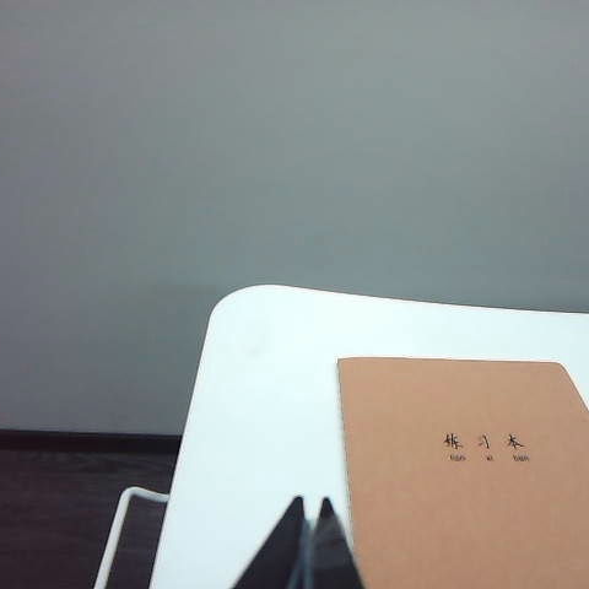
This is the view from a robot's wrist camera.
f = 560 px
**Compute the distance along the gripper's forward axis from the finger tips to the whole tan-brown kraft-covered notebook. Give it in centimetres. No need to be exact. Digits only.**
18

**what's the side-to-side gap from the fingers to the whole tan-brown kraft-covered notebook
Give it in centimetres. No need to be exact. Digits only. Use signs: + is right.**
+8

